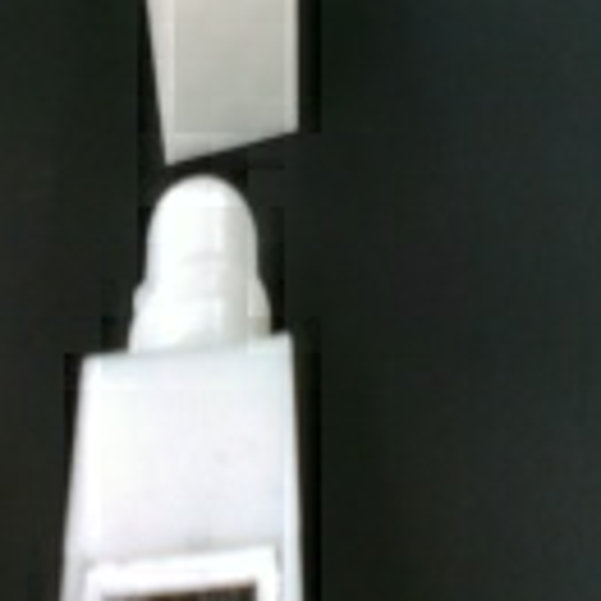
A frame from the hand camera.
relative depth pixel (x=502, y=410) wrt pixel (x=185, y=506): 1.6 in
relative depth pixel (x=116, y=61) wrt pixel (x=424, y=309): 1.2 in
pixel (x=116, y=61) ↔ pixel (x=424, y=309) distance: 3.2 in
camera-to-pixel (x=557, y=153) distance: 6.2 in
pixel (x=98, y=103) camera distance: 6.6 in
